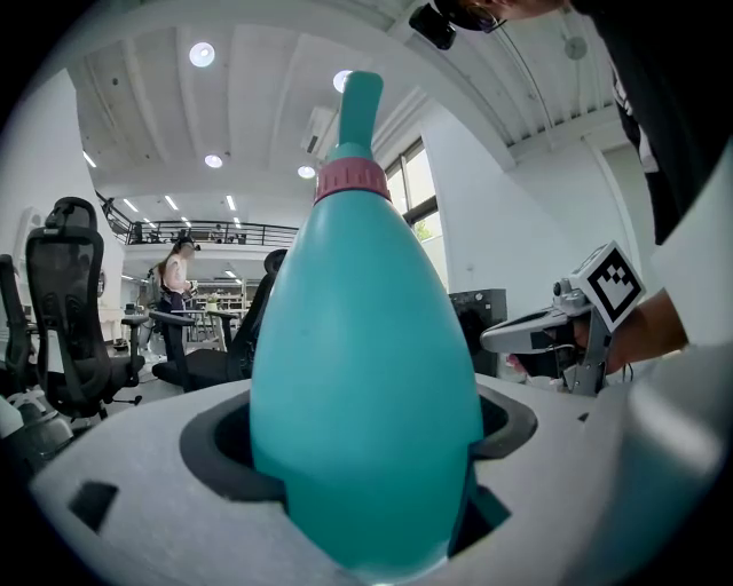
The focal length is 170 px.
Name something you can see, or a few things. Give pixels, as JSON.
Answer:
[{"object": "spray bottle", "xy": [364, 378]}]

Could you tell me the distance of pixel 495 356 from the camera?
829 millimetres
